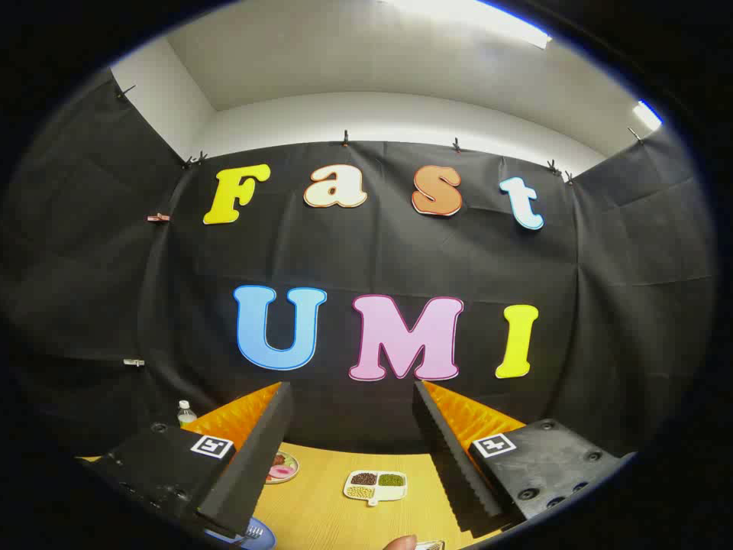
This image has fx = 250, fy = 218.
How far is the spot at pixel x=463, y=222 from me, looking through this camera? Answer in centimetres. Approximately 87.3 cm.
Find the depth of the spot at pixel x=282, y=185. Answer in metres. Approximately 0.963 m.
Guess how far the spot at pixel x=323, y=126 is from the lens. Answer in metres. 1.120 m or so.
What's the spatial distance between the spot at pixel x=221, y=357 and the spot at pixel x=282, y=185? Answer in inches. It's about 34.6 in.
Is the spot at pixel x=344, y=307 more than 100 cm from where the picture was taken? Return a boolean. False
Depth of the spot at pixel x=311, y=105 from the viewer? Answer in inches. Maybe 46.2 in.
